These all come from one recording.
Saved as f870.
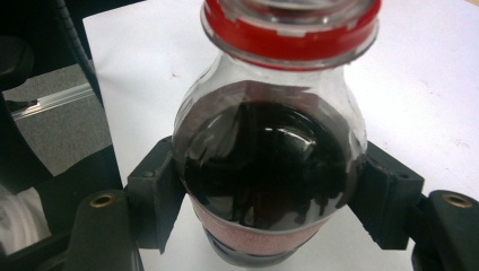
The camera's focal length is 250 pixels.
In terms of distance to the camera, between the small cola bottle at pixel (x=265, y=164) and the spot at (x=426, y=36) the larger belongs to the spot at (x=426, y=36).
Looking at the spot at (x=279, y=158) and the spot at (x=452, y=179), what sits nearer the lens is the spot at (x=279, y=158).
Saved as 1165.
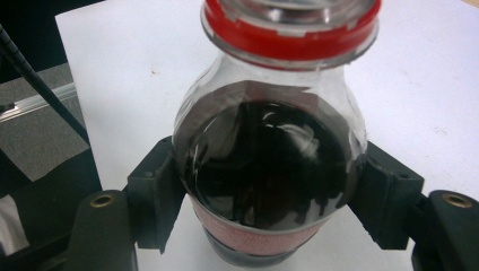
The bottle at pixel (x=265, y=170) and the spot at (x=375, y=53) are 11.0 inches apart.
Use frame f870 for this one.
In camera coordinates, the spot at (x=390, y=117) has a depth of 9.2 inches.
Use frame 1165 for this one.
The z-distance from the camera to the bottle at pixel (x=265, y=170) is 2.6 inches.
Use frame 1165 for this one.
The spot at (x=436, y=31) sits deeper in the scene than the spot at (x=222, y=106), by 9.0 inches.
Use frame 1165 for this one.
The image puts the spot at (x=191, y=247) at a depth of 7.0 inches.
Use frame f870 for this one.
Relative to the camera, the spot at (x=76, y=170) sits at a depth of 12.2 inches.
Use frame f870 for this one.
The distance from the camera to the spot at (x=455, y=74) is 10.2 inches.
